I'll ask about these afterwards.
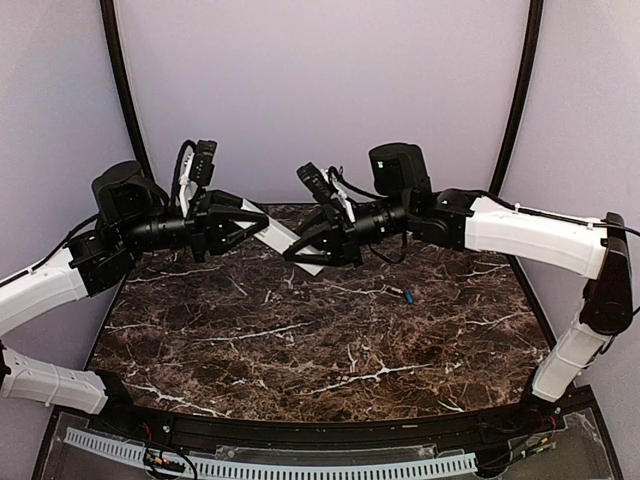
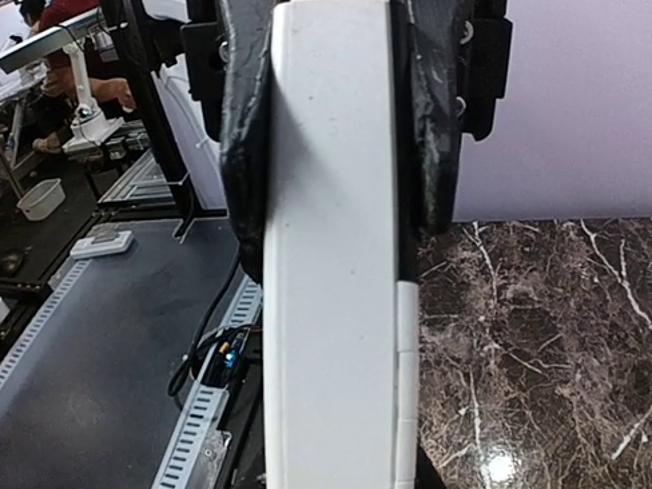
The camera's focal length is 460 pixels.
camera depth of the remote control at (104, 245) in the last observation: 0.760 m
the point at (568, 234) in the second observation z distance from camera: 0.576 m
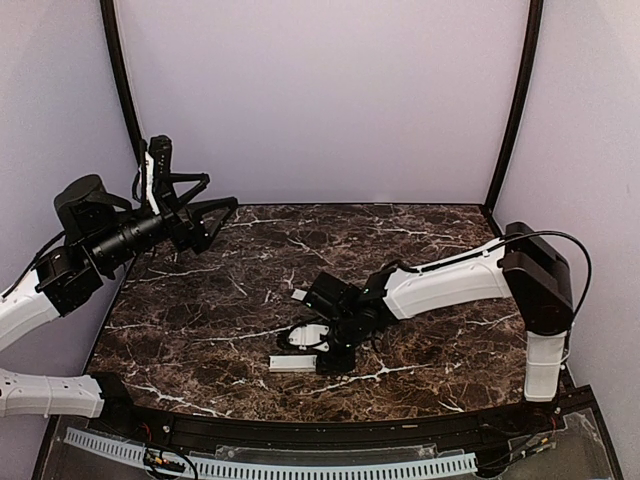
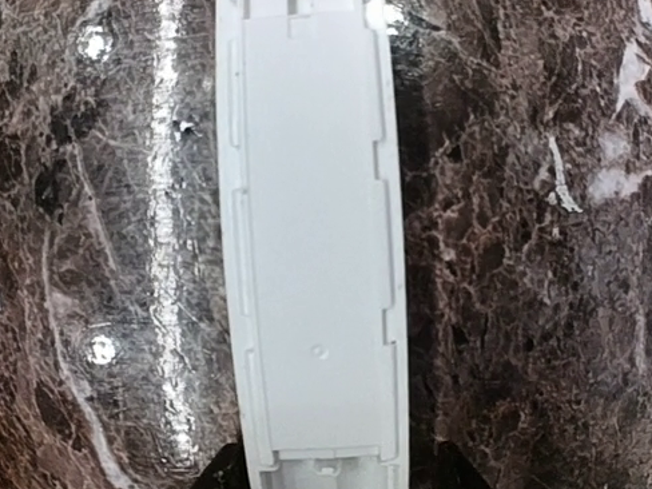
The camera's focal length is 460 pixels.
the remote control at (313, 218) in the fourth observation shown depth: 0.070 m
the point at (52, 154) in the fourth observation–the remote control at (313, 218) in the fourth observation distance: 0.068 m
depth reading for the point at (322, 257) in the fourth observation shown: 0.070 m
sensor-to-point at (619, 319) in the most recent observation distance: 0.094 m
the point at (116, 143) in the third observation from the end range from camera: 1.153 m
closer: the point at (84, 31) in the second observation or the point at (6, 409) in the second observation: the point at (6, 409) in the second observation
